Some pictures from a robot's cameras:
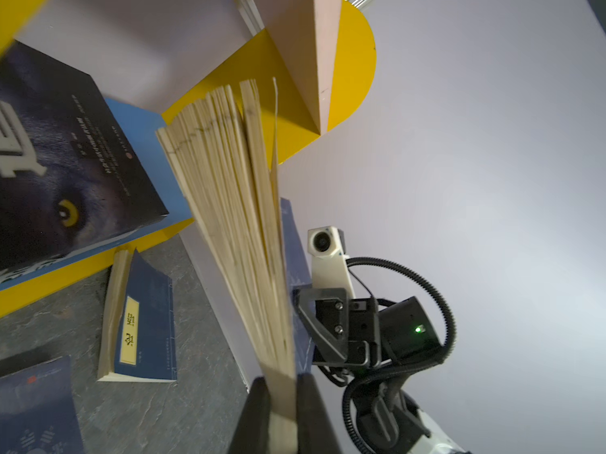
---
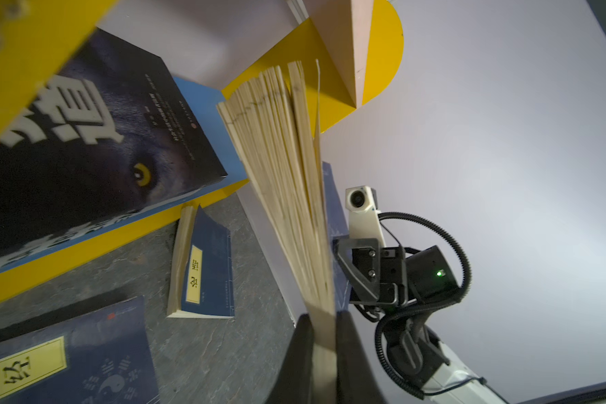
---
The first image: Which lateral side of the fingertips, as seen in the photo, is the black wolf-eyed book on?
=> Left
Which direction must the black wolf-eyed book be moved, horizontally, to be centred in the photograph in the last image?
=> Right
